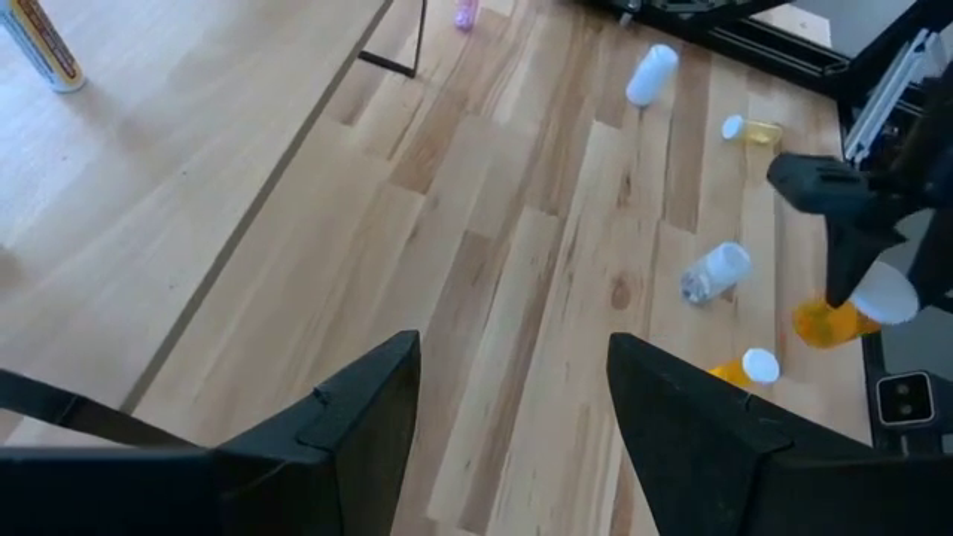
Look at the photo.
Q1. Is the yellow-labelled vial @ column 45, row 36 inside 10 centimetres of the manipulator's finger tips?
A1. No.

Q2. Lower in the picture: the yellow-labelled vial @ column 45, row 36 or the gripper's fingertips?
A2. The gripper's fingertips.

